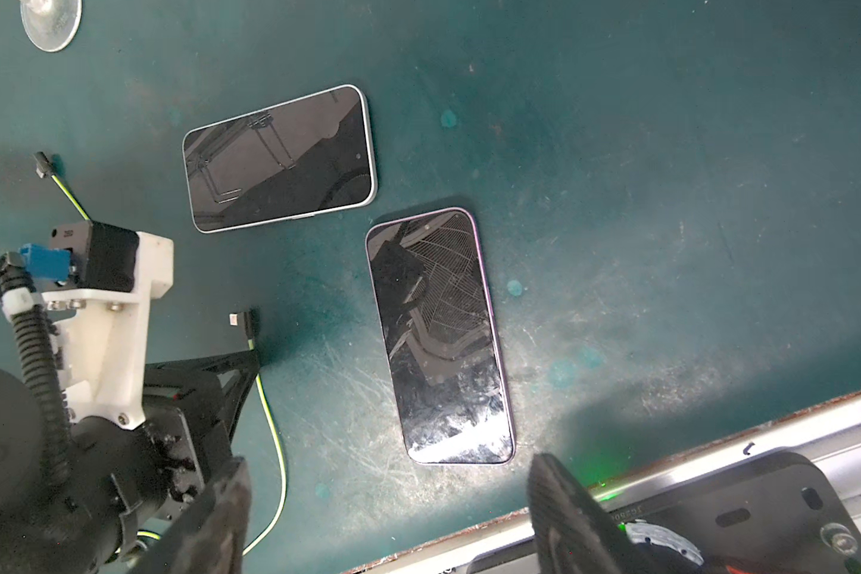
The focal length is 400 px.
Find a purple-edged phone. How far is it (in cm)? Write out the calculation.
Location: (426, 263)
Edges: (386, 352), (495, 331)
Size in the image = sqrt((495 - 386)^2 + (352 - 331)^2) = 111 px
Actual size: about 7.0 cm
Distance = focal length * actual size / size in the image = 400 * 7.0 / 111 = 25.2 cm
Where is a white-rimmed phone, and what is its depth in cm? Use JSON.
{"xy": [278, 164], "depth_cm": 27.7}
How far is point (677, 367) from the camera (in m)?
0.213
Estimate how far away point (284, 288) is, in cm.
28.6
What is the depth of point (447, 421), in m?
0.254
